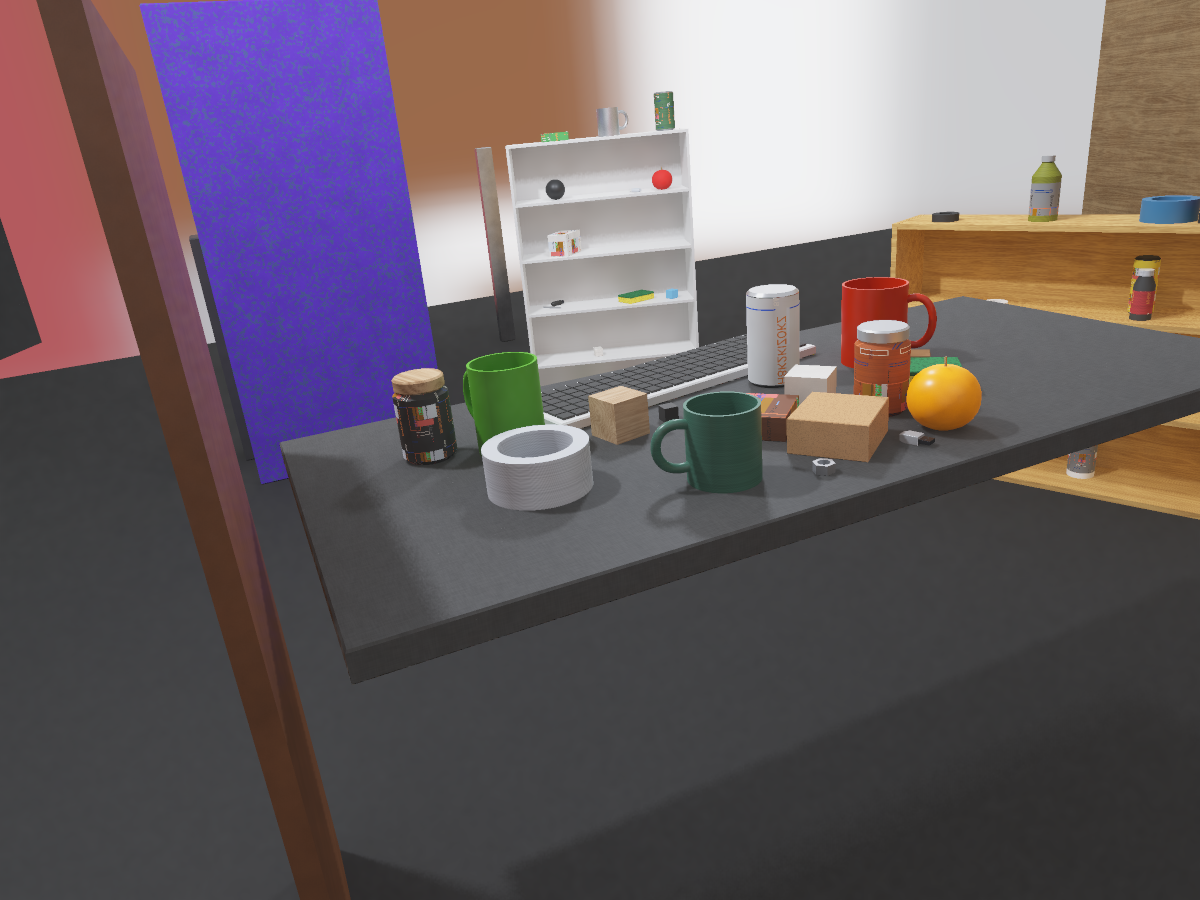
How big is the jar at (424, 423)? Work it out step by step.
Physical size ≈ 10.4 cm
Endpoints: (416, 369), (431, 463)
Size in the image = √((431 - 416)² + (463 - 369)²) = 95 px
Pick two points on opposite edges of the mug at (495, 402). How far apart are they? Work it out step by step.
Physical size ≈ 8.0 cm
Endpoints: (468, 408), (540, 394)
Size in the image = √((540 - 468)² + (408 - 394)²) = 73 px
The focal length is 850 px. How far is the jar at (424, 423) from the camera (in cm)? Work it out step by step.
Depth = focal length · physical size / size in the image = 850 · 10.4 / 95 = 93.1 cm
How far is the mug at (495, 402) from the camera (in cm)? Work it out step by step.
Depth = focal length · physical size / size in the image = 850 · 8.0 / 73 = 93.2 cm
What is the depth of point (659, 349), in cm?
311.5
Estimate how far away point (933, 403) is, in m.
0.872
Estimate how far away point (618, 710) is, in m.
1.539
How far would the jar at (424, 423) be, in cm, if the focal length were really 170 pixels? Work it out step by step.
Depth = focal length · physical size / size in the image = 170 · 10.4 / 95 = 18.6 cm
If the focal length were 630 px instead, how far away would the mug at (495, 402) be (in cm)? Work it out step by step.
Depth = focal length · physical size / size in the image = 630 · 8.0 / 73 = 69.0 cm
